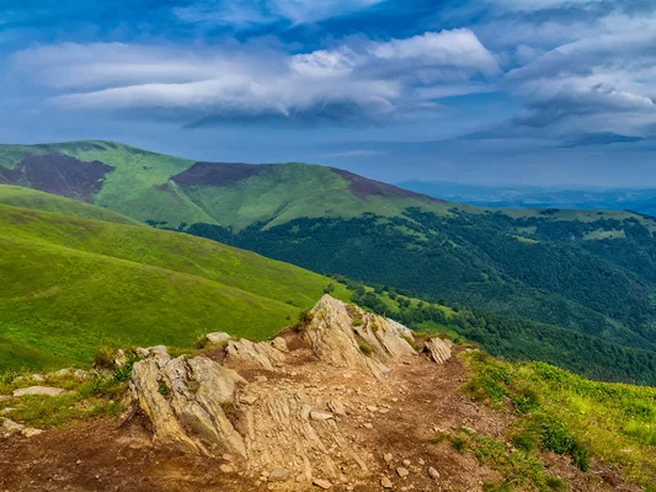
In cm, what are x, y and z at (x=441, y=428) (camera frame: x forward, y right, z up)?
(2011, 537, -872)

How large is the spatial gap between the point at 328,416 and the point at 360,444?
2047mm

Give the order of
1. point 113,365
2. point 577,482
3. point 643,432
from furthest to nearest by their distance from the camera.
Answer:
point 113,365 → point 643,432 → point 577,482

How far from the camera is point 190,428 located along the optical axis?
1807cm

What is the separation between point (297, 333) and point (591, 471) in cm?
2017

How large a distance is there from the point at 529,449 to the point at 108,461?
57.6ft

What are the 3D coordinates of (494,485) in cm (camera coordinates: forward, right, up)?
(1622, 638, -923)

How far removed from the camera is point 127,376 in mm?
23636

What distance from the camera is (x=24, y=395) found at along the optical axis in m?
22.6

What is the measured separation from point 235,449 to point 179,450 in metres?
2.20

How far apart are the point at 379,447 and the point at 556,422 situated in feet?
31.4

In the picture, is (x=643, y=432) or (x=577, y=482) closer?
(x=577, y=482)

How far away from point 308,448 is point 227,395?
4.88 meters

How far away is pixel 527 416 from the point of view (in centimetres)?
2188

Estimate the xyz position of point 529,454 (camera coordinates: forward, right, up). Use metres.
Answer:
(18.67, 8.93, -9.28)

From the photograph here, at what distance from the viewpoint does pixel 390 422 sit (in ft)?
67.1

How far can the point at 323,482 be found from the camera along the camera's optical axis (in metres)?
15.8

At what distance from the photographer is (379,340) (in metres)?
32.3

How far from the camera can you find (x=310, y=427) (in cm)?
1883

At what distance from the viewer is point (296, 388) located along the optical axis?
22923 millimetres

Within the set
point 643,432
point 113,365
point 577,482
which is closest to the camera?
point 577,482

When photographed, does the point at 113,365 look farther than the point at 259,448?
Yes

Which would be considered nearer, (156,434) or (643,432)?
(156,434)
